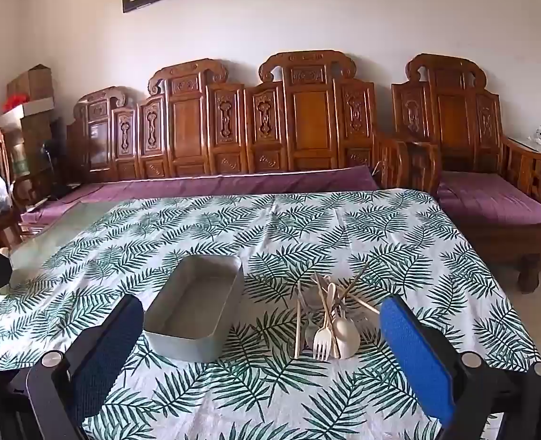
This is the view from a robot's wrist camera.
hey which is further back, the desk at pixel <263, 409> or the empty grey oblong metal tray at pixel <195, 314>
My answer is the empty grey oblong metal tray.
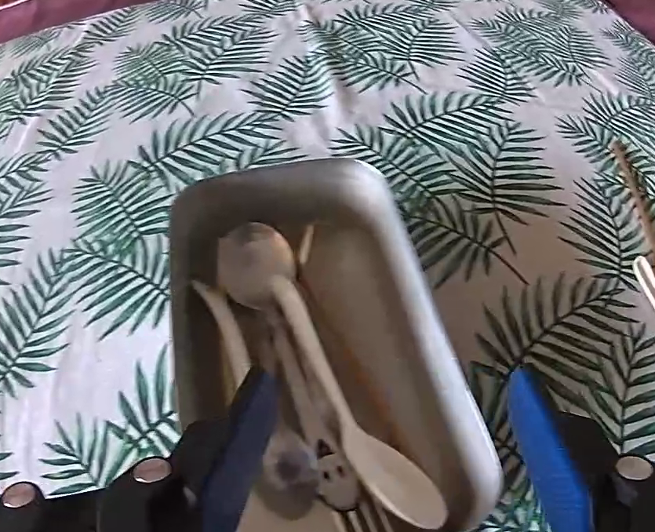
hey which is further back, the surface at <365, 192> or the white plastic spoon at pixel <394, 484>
My answer is the surface at <365, 192>.
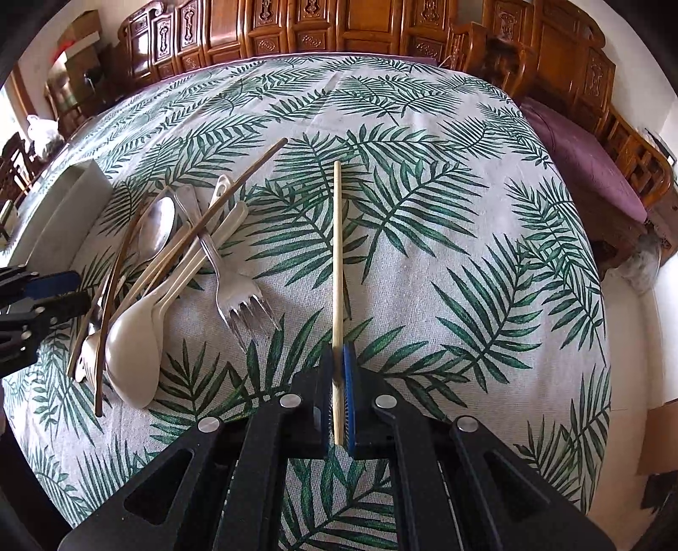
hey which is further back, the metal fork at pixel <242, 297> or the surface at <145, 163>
My answer is the surface at <145, 163>.
